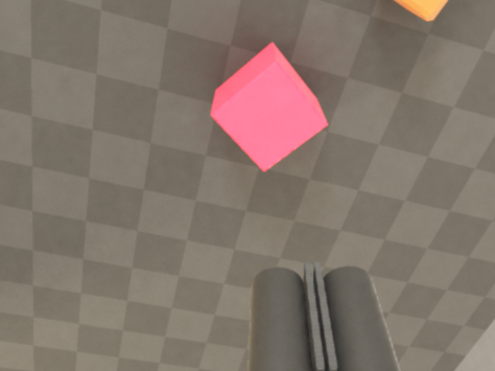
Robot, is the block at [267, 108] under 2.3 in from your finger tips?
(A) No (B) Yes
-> A
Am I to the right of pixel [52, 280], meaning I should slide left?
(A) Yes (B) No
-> A
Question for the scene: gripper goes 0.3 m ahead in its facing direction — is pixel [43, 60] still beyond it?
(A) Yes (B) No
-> B
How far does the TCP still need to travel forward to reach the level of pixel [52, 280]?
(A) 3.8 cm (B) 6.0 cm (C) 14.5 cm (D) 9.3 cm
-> C
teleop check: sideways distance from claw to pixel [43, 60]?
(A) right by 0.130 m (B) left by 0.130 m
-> B
